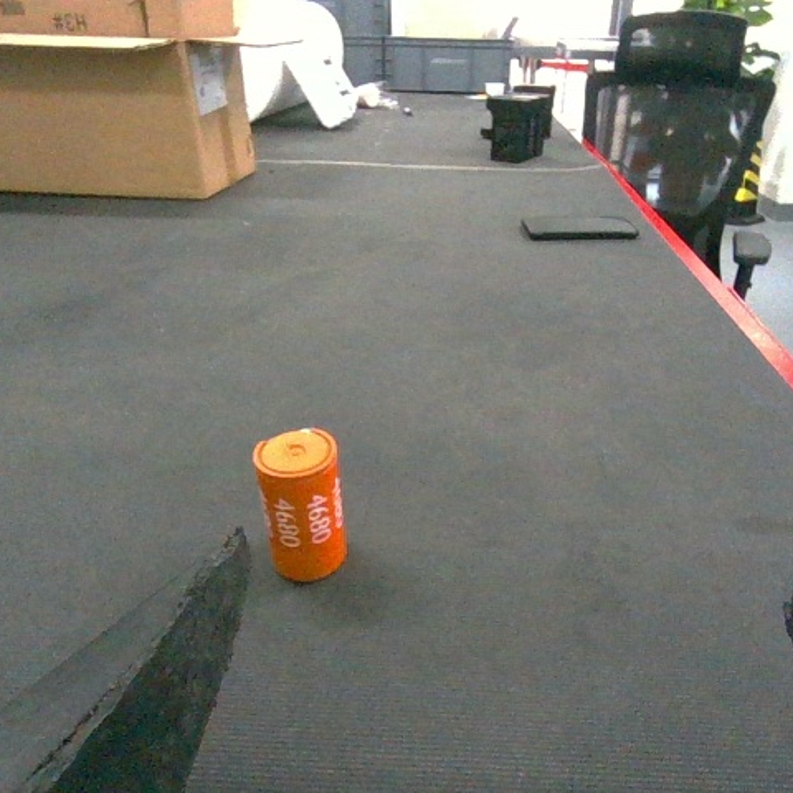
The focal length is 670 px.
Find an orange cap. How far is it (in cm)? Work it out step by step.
Position in the image: (299, 504)
Opposite edges: (293, 429), (308, 582)
Apparent span = sqrt((308 - 293)^2 + (582 - 429)^2) = 154 px
True span: about 8.8 cm
Distance = focal length * true span / apparent span = 670 * 8.8 / 154 = 38.3 cm
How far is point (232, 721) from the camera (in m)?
0.311
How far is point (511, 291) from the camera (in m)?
0.808
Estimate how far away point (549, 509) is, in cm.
44.6
